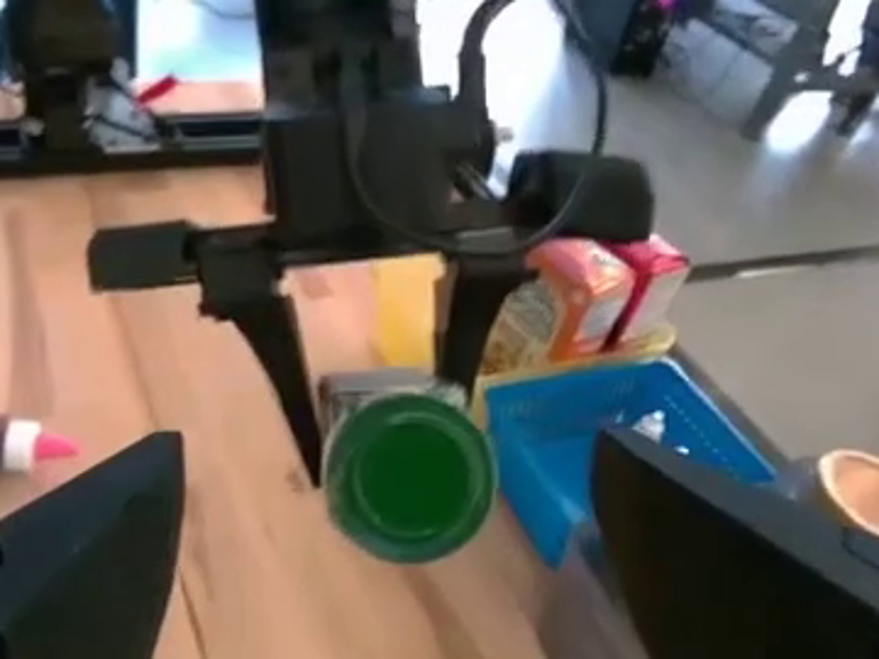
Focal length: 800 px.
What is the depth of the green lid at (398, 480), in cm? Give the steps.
Actual span ≈ 4.5 cm
Endpoints: (330, 514), (487, 436)
Apparent span = √((487 - 330)² + (514 - 436)²) = 175 px
Depth = focal length · actual span / apparent span = 800 · 4.5 / 175 = 20.6 cm
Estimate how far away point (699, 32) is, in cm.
349.3
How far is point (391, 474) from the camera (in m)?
0.203
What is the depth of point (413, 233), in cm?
21.2
